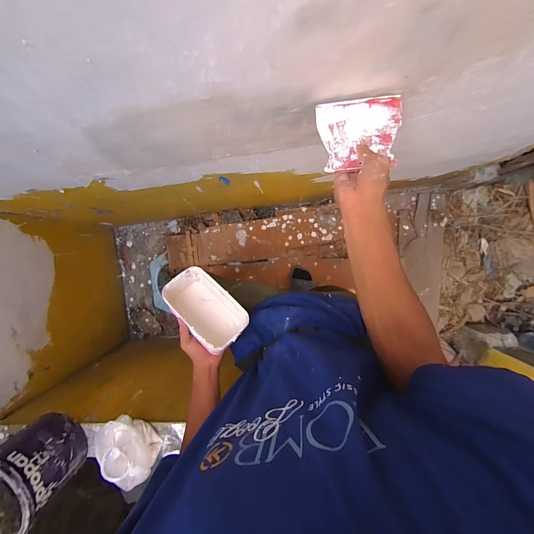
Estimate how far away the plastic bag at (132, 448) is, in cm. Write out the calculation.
Endpoints: (126, 414), (126, 491)
Physical span ~ 18.6 cm
Span in pixels = 491 - 414 = 77 px
Focal length ~ 270 px
Depth = focal length * physical span / span in pixels = 270 * 18.6 / 77 = 65.2 cm
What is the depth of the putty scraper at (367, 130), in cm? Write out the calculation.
Endpoints: (315, 119), (402, 119)
Physical span ~ 13.4 cm
Span in pixels = 402 - 315 = 87 px
Depth = focal length * physical span / span in pixels = 270 * 13.4 / 87 = 41.6 cm
